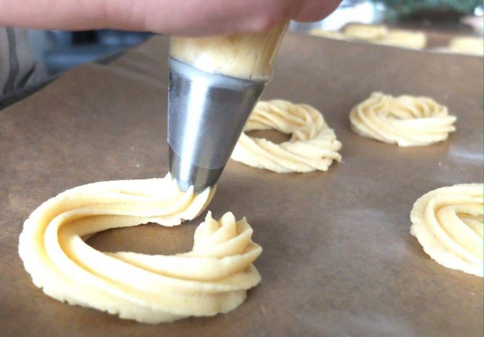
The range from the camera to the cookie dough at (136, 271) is 9.5 in.
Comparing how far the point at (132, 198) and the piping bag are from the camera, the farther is the point at (132, 198).
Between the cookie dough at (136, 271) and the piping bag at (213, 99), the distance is 2.2 in.
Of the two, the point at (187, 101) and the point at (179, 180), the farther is the point at (179, 180).
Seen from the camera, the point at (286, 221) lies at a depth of 11.8 in.
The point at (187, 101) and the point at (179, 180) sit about 1.7 in from each other.
